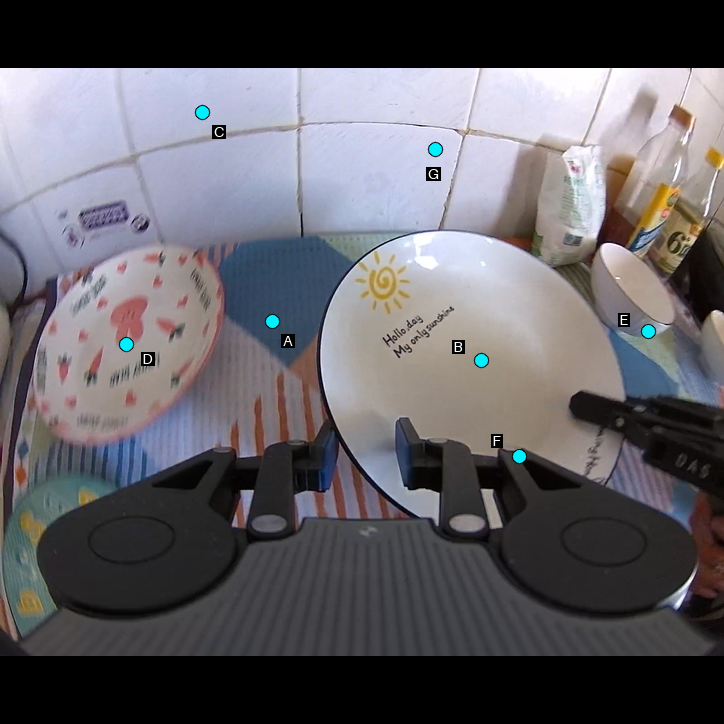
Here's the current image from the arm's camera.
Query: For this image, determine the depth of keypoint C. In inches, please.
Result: 8.1 in
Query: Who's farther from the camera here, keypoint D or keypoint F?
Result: keypoint D
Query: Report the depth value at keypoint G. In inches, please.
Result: 10.9 in
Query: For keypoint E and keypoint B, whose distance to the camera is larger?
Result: keypoint E
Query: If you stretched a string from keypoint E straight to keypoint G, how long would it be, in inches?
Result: 11.2 in
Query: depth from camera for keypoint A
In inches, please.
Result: 10.8 in
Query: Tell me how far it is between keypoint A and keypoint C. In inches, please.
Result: 7.6 in
